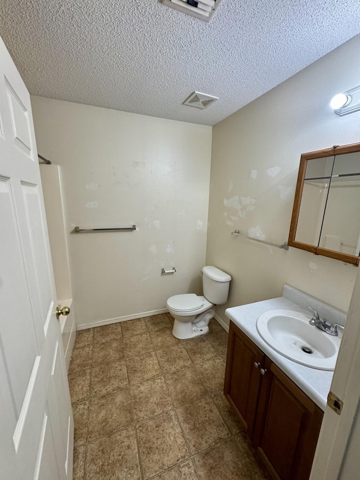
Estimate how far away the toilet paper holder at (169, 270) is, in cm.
244.9
